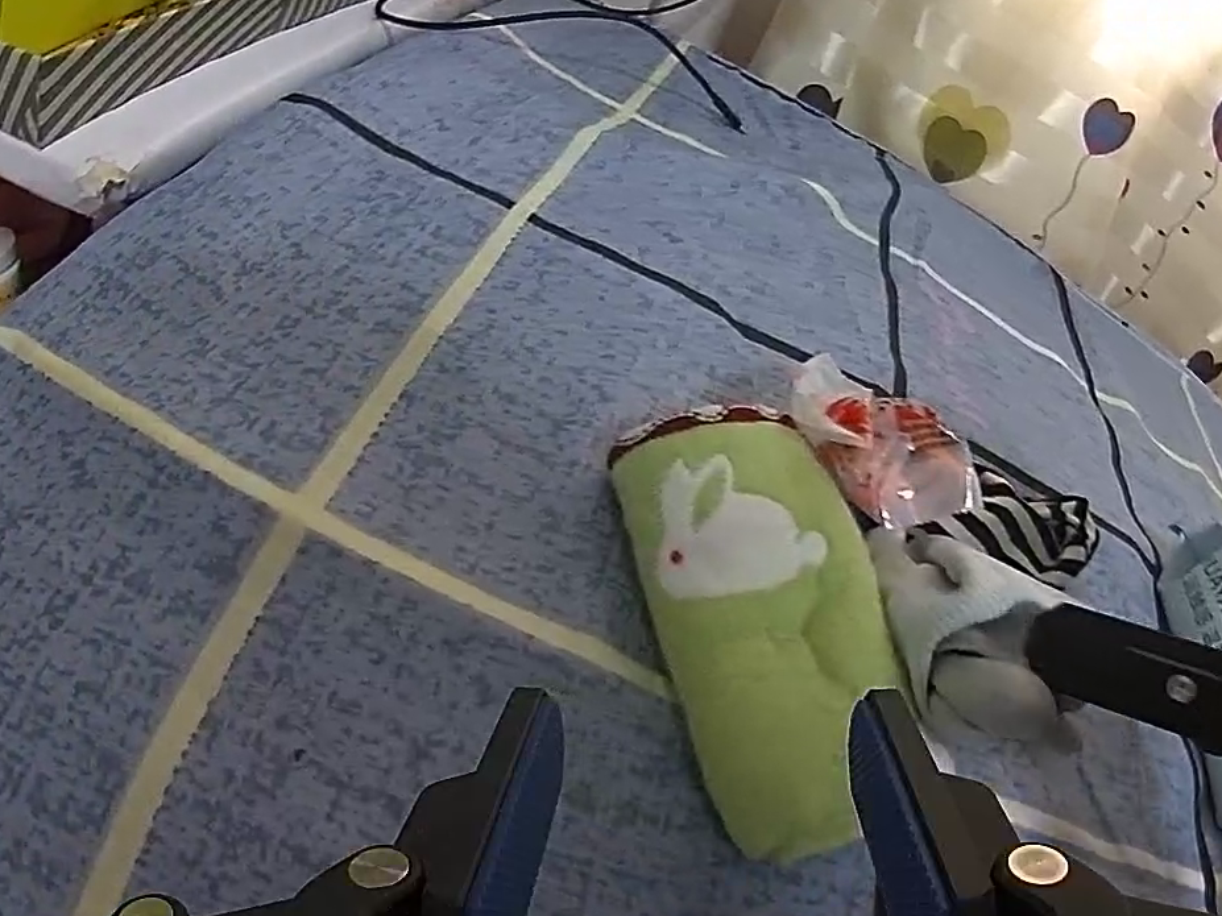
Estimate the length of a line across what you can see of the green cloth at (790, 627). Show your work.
Actual span ~ 5.4 cm
Opposite edges: (666, 665), (880, 600)
Span in the image = sqrt((880 - 666)**2 + (665 - 600)**2) = 224 px
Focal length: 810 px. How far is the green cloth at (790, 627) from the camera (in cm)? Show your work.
Depth = focal length * actual span / span in the image = 810 * 5.4 / 224 = 19.5 cm
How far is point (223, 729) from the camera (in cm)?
13.5
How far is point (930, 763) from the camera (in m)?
0.098
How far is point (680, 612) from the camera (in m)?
0.189
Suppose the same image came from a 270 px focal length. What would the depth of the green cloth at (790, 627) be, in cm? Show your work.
Depth = focal length * actual span / span in the image = 270 * 5.4 / 224 = 6.5 cm
